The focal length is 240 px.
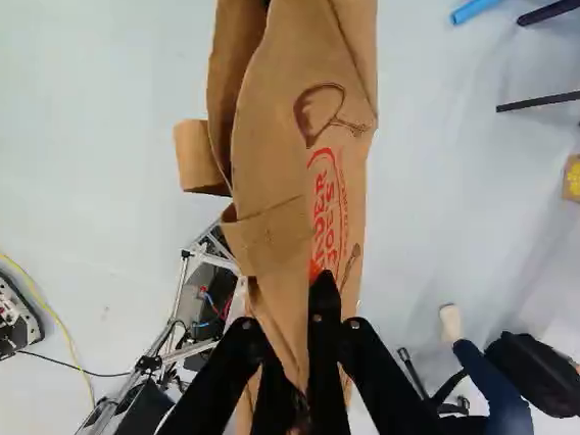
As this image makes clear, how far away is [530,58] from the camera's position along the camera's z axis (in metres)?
0.989

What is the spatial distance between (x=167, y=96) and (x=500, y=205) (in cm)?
168.4

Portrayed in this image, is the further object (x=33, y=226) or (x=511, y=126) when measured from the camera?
(x=33, y=226)

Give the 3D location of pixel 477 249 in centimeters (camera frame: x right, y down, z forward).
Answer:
(99.8, 17.2, 125.1)

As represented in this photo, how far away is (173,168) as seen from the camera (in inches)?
47.38

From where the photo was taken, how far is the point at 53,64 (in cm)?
110.3

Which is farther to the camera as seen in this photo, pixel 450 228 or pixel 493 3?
pixel 450 228

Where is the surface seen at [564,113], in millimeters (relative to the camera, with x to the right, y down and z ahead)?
(1265, -479, 1042)

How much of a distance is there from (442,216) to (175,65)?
1444 millimetres

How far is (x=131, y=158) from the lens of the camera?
3.970 ft

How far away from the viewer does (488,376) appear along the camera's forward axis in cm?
103.3

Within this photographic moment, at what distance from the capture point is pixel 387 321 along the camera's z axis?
140.6 cm

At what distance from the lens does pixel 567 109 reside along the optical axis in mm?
1034

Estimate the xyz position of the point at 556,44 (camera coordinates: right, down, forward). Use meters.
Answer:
(1.149, -0.750, 0.965)

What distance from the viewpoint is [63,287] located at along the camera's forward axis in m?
1.433

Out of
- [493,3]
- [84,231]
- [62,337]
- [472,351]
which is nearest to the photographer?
[493,3]

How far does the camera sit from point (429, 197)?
1.188 meters

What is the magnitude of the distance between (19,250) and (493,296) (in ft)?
8.761

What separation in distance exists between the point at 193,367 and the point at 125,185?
36.60 inches

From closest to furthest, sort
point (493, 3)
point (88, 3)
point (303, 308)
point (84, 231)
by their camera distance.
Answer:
point (303, 308) → point (493, 3) → point (88, 3) → point (84, 231)

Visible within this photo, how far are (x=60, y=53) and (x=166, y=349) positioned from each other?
133.9cm

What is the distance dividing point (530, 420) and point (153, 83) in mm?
2055
